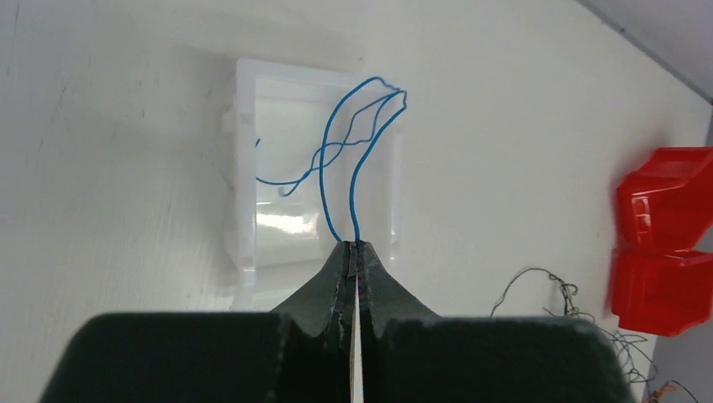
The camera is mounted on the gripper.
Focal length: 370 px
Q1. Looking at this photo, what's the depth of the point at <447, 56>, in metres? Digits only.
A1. 0.398

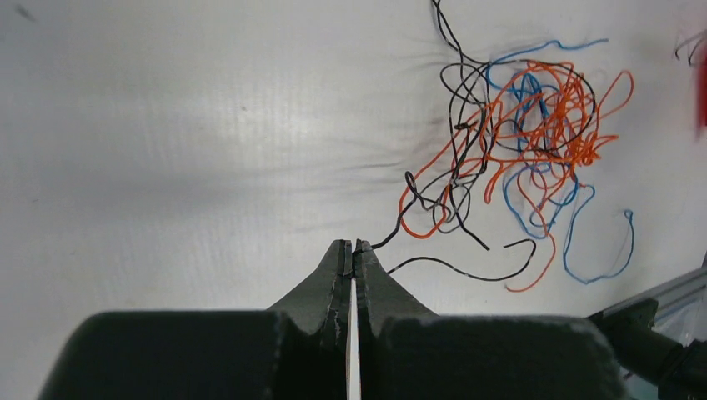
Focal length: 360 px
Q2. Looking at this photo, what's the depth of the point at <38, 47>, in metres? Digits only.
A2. 0.143

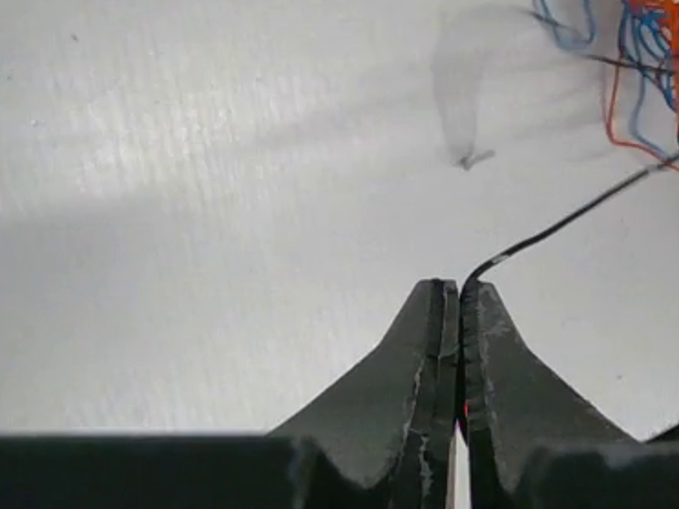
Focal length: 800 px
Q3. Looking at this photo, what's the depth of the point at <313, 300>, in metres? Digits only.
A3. 0.322

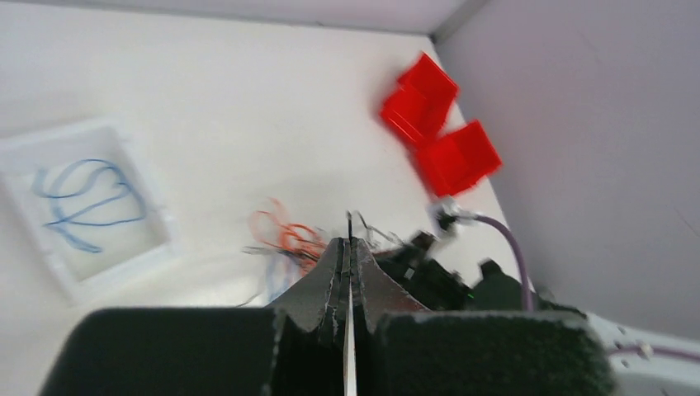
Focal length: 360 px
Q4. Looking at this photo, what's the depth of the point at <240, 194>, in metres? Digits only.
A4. 0.542

